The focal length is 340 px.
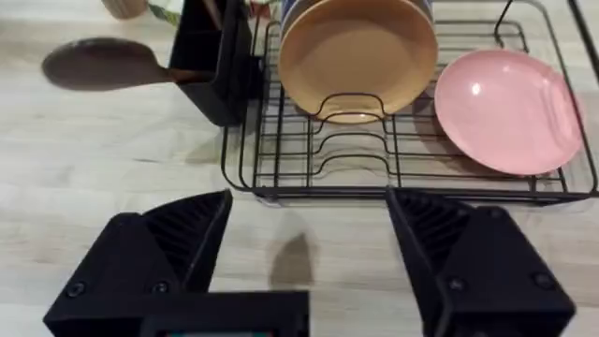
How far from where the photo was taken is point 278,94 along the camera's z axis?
0.48 m

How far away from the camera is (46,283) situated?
0.39 m

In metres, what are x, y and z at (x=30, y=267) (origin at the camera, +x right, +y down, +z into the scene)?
(-0.320, 0.122, 0.400)

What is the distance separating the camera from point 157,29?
533 millimetres

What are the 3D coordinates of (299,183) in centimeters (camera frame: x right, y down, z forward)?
(-0.6, 2.4, 42.9)

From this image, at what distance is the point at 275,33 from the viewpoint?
0.52 meters

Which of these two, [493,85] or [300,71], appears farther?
[493,85]

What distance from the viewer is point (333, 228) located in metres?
0.41

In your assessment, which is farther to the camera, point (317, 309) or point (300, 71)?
point (300, 71)

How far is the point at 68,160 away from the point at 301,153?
12.06 inches

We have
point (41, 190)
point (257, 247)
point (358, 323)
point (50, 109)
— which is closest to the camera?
point (358, 323)

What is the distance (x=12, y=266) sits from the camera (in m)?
0.40

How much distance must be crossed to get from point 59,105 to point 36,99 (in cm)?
3.8

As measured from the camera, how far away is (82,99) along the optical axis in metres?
0.49

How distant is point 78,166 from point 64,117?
0.08m

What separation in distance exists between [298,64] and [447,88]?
0.20 metres

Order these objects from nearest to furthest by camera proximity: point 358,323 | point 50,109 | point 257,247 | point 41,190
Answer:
point 358,323, point 257,247, point 41,190, point 50,109

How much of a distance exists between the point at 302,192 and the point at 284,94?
6.56 inches

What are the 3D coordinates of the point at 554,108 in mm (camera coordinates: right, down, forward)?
(318, -71, 433)

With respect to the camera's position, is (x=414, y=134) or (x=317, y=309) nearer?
(x=317, y=309)

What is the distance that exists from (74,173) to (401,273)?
42.5 cm

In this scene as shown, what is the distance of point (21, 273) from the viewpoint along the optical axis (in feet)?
1.30

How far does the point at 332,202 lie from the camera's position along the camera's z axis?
418 mm
